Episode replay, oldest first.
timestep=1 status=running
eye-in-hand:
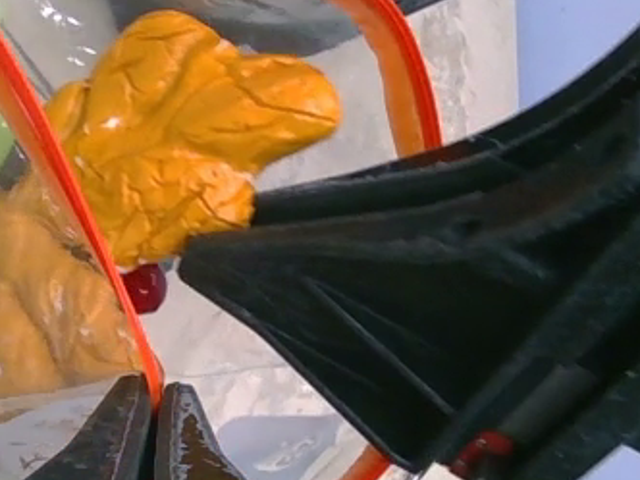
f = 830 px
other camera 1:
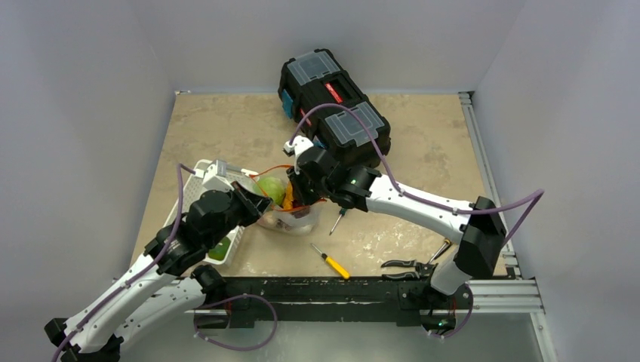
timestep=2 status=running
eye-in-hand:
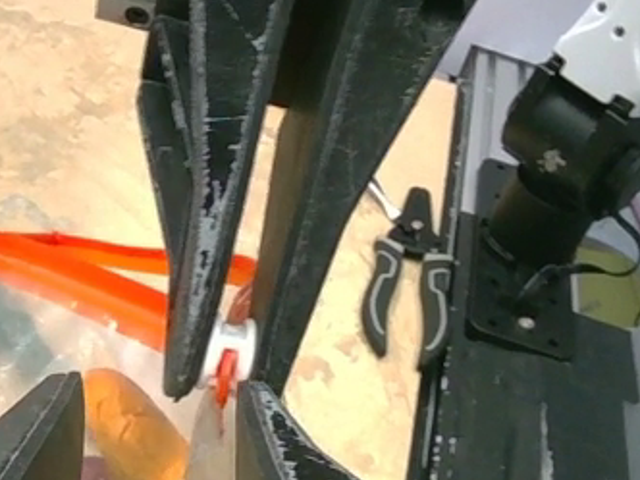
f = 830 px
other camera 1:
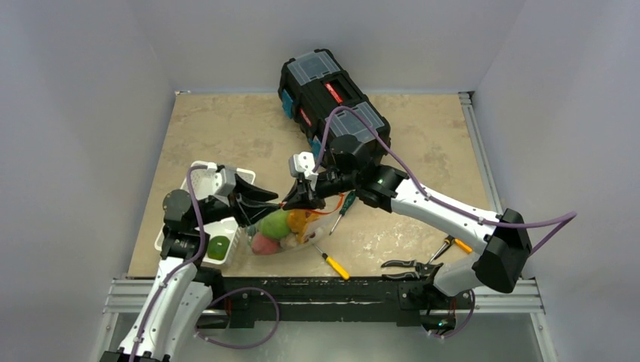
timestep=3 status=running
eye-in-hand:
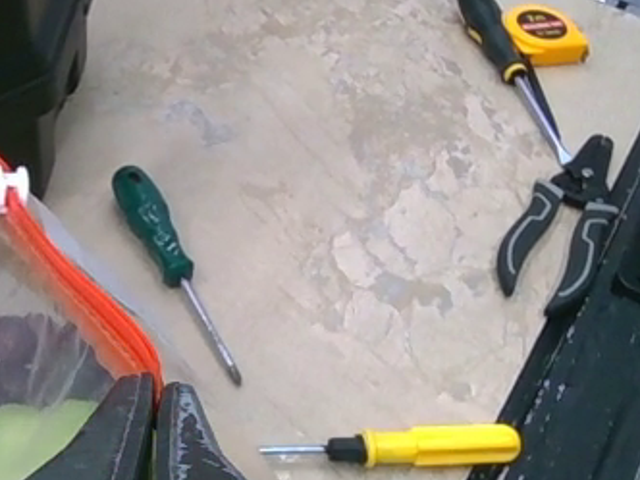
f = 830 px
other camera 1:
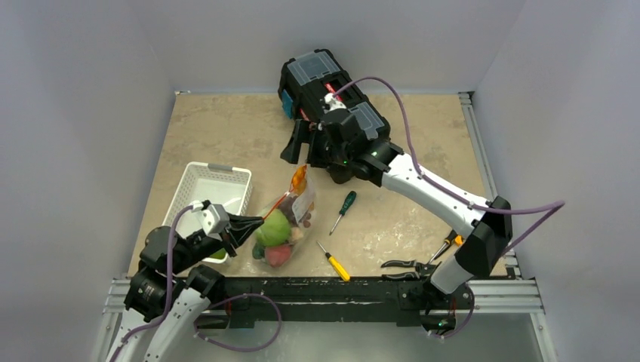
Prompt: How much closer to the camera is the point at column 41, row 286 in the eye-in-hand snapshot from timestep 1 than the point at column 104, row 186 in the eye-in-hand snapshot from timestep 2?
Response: 37.3 centimetres

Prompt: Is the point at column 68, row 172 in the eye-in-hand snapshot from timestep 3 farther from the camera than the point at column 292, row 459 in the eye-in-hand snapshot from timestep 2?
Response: Yes

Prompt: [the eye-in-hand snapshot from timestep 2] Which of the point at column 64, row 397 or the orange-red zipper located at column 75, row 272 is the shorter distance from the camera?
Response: The point at column 64, row 397

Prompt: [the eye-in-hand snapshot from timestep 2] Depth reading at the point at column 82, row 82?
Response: 65.3 centimetres

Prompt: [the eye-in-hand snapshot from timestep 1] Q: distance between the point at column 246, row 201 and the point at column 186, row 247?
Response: 2.0 centimetres

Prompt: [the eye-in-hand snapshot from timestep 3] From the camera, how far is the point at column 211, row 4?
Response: 68.9 centimetres

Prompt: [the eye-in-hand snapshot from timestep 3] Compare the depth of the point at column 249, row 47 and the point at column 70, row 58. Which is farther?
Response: The point at column 249, row 47

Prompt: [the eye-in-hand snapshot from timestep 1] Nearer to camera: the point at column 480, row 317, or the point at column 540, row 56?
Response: The point at column 480, row 317

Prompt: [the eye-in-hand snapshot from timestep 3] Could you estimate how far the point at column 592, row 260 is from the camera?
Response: 54.3 centimetres

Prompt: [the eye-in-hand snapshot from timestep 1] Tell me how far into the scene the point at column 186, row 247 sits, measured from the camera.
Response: 21.1 centimetres

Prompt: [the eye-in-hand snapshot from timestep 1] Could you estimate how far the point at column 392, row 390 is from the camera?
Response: 20.1 centimetres

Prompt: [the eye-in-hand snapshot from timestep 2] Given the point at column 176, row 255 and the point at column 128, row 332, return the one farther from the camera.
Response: The point at column 128, row 332

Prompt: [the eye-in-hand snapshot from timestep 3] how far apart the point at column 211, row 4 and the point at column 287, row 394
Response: 37.3 centimetres

